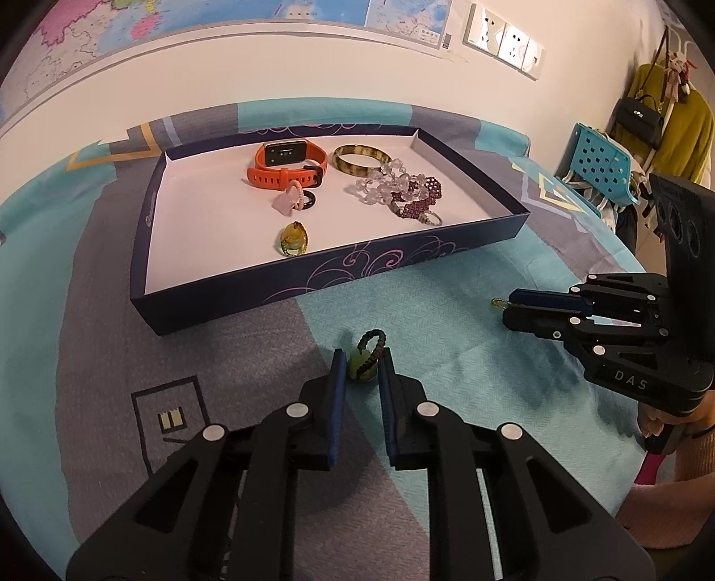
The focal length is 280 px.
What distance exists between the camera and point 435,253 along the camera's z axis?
0.184 meters

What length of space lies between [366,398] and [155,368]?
0.107m

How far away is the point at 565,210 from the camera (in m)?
0.322

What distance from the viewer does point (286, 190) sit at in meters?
0.200

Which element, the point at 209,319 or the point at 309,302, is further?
the point at 309,302

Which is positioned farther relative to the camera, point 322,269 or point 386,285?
point 386,285

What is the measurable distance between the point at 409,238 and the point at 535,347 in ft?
0.369

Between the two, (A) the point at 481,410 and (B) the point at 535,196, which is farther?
(B) the point at 535,196

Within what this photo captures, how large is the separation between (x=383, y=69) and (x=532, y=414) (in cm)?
43.0

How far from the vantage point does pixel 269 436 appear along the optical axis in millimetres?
66

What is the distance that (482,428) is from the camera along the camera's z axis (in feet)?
0.239

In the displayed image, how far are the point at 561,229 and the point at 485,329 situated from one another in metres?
0.235

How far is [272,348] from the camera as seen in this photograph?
0.128 metres

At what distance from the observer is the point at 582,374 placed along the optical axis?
0.144 metres

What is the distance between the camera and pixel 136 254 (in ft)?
0.363

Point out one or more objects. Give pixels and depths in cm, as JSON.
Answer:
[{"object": "green pendant", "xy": [363, 371], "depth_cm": 12.1}]

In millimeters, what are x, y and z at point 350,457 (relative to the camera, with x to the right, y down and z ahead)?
(-4, 72, 102)

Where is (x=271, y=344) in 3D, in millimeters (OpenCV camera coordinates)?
(-43, 28, 129)
